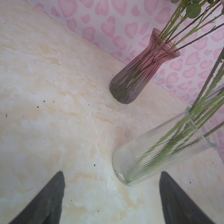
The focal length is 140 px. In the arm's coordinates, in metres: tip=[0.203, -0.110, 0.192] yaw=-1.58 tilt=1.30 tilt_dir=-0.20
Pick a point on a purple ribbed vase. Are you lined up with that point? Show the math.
Purple ribbed vase: pixel (140, 69)
Where the gripper would land, going straight down: (38, 216)
Error right in the image ≈ 0.142 m
Error up in the image ≈ 0.307 m
Image right, in the arm's axes = (cos(yaw), sin(yaw)) = (cos(-1.58), sin(-1.58)) = (-0.009, -1.000)
Image up, in the arm's axes = (-sin(yaw), cos(yaw)) = (1.000, -0.009)
Move = error right · image right + error up · image up = 0.142 · (-0.009, -1.000) + 0.307 · (1.000, -0.009) = (0.306, -0.145) m
Goal = tip + move = (0.203, -0.110) + (0.306, -0.145) = (0.509, -0.255) m
Distance to move = √(0.306² + (-0.145)²) = 0.339 m
Lined up (within 0.02 m)? 0.339 ≥ 0.02, so no
